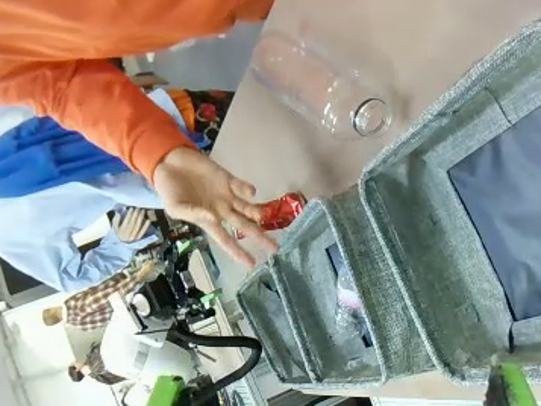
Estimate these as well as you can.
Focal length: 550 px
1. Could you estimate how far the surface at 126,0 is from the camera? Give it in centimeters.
67.8 cm
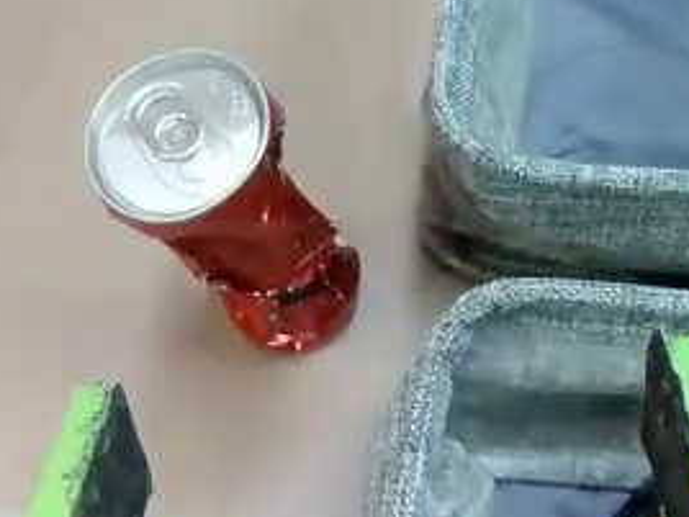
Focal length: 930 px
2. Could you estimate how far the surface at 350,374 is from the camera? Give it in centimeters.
33.3 cm
